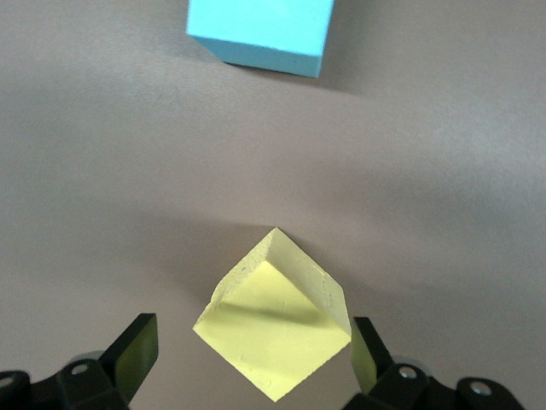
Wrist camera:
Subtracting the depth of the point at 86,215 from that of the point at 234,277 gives -3.1cm.
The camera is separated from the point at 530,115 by 19.0cm.
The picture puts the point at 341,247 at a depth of 21.9cm.
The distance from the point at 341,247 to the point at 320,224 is 2.1cm.
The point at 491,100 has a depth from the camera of 19.0cm.
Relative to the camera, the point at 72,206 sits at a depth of 22.8cm.
